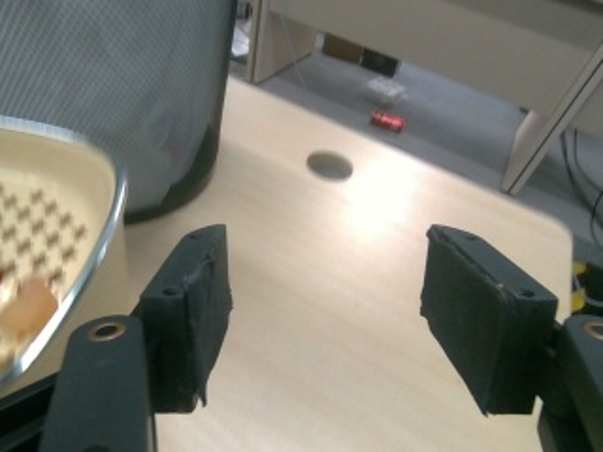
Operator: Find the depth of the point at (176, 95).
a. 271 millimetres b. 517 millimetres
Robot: a
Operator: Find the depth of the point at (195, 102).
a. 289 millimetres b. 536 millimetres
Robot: a
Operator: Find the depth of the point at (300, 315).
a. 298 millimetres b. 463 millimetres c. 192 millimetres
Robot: a
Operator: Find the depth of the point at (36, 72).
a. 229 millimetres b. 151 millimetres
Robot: a
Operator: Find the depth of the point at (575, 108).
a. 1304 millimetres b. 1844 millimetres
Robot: a
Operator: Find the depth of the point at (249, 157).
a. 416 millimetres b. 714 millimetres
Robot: a
